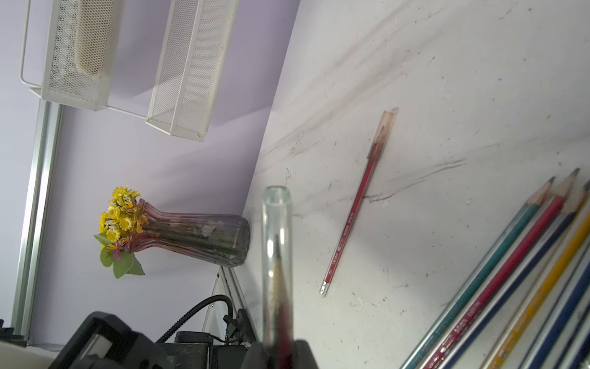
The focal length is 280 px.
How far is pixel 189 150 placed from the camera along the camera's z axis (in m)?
0.610

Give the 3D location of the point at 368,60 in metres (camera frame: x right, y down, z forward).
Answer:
(0.085, -0.136, 0.344)

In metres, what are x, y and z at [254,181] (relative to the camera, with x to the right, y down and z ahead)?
(-0.093, -0.005, 0.623)

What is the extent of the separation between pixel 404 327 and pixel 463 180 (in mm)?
116

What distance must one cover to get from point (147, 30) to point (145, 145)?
20.3cm

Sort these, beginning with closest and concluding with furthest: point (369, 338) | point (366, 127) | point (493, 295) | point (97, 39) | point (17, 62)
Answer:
point (493, 295) < point (369, 338) < point (366, 127) < point (97, 39) < point (17, 62)

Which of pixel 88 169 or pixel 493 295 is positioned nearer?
pixel 493 295

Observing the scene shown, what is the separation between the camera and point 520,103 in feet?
0.636

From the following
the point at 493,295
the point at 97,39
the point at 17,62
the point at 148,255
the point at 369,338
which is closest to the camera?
the point at 493,295

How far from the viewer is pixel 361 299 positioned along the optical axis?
0.897 ft

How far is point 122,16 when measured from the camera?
0.500 meters

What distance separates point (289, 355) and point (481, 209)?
0.175m

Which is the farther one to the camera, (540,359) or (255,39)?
(255,39)

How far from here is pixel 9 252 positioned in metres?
0.509

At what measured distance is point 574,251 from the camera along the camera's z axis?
0.500 ft

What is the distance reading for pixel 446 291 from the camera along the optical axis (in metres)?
0.207

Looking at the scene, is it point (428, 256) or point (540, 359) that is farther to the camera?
point (428, 256)

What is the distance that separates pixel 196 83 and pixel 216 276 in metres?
0.455

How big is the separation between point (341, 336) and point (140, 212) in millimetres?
394

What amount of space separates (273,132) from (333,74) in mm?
202

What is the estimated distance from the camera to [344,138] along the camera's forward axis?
1.160ft

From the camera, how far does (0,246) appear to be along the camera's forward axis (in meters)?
0.500

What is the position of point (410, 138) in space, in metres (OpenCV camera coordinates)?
(0.104, -0.038, 0.265)
